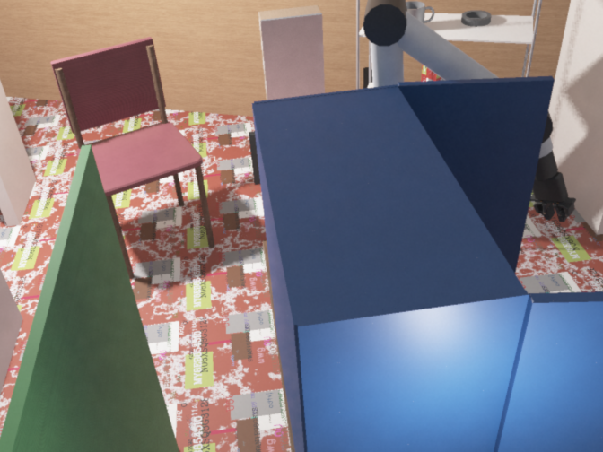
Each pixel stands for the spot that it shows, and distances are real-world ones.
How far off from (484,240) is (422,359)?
147 millimetres

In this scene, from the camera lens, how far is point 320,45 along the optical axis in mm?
2717

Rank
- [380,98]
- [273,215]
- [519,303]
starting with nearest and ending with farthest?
[519,303] < [273,215] < [380,98]

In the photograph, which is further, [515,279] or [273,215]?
[273,215]

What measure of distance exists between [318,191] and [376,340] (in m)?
0.227

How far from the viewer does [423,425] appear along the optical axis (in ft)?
2.446

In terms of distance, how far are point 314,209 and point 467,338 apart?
232 millimetres

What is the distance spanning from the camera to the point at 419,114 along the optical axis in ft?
3.453

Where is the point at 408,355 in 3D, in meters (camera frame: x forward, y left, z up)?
(0.667, -0.111, -0.134)

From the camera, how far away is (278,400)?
2.187 m

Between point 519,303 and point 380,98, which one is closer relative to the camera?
point 519,303

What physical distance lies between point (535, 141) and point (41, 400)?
869 millimetres

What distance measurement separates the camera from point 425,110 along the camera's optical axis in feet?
3.439

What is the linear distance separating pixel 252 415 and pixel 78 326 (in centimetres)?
115.1

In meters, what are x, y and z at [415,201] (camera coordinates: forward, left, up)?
(0.772, -0.136, 0.030)

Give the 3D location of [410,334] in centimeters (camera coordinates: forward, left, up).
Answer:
(64.8, -11.0, -11.0)

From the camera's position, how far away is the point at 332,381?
675mm

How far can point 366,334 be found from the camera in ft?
2.095

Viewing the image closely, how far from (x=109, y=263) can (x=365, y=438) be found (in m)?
0.841

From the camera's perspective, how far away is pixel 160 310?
2.561 m

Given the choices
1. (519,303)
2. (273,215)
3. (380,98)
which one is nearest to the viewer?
(519,303)

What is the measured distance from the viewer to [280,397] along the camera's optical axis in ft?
7.204
